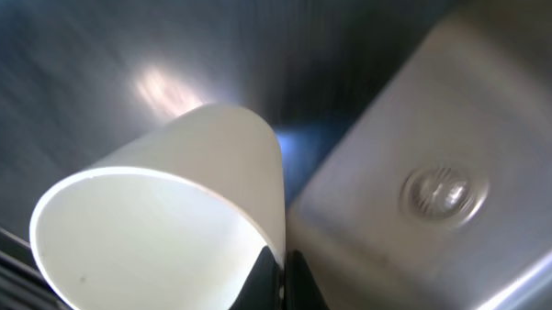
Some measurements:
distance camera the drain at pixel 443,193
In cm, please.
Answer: 24cm
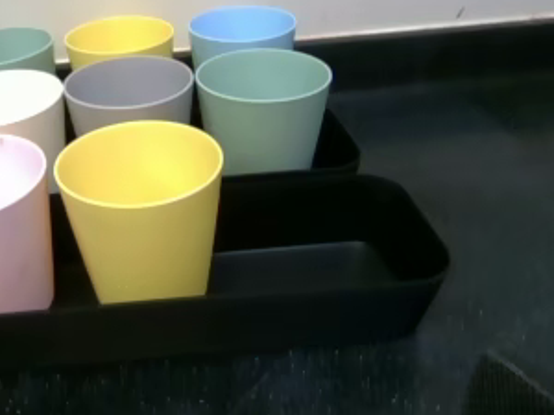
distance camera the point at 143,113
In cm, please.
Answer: 32cm
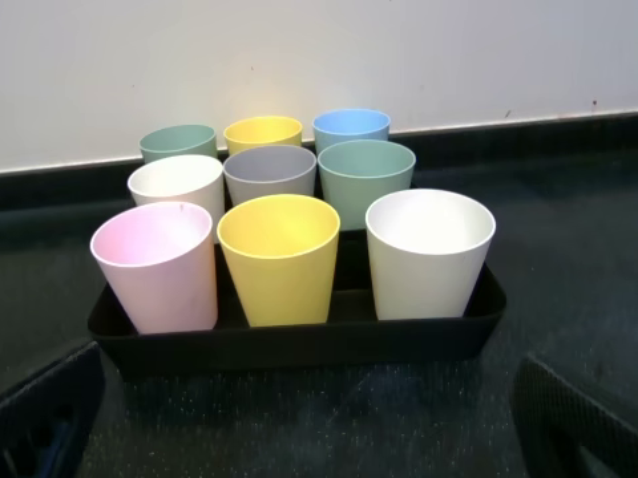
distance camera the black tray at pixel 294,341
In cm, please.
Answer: 27cm
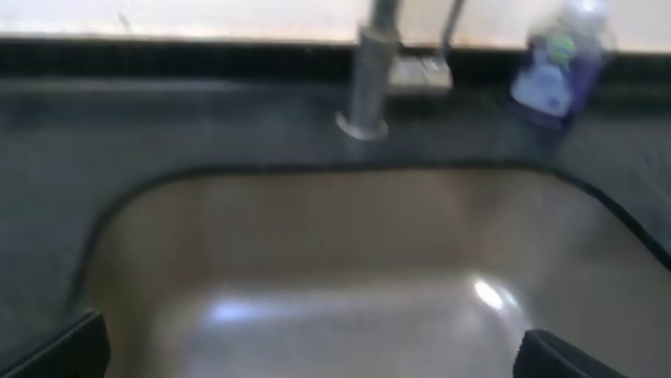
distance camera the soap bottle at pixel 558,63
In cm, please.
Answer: 42cm
